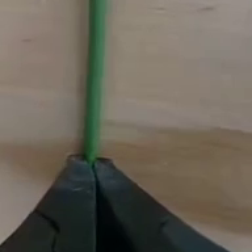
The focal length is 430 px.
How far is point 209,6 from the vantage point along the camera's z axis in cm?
8.6

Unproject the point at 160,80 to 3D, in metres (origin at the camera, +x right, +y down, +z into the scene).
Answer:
(0.007, -0.009, 0.090)

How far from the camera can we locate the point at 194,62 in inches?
3.52

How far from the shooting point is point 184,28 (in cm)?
8.7

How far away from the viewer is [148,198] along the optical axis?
0.084 metres

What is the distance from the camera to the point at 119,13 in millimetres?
85

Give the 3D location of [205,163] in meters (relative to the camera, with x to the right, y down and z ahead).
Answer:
(0.017, 0.008, 0.097)

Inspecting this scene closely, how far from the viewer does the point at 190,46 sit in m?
0.088

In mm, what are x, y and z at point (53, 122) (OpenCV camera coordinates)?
(-16, -1, 92)

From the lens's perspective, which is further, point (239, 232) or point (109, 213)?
point (239, 232)

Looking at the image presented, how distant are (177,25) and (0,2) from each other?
0.036 metres

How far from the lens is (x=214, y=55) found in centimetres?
8.9

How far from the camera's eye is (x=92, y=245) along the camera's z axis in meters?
0.066

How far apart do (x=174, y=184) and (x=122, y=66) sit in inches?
1.14

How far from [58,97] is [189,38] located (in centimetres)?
2.9

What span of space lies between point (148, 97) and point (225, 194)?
28 mm

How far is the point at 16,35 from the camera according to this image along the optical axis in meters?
0.085
